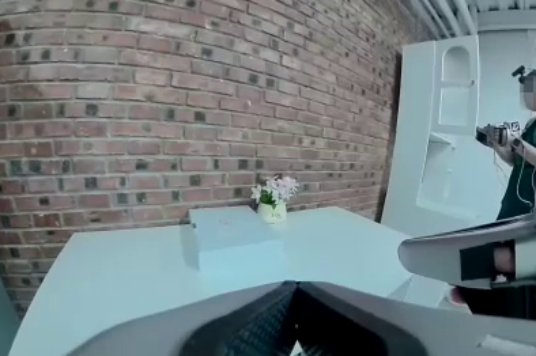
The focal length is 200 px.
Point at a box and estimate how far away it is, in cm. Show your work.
Position in the image: (231, 239)
Edges: (194, 241), (279, 238)
Size in pixels = sqrt((279 - 194)^2 + (241 - 238)^2) = 85 px
Physical size: about 23.3 cm
Distance = focal length * physical size / size in pixels = 200 * 23.3 / 85 = 54.8 cm
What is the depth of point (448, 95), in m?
1.32
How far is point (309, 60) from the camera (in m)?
0.89
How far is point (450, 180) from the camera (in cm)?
183.0
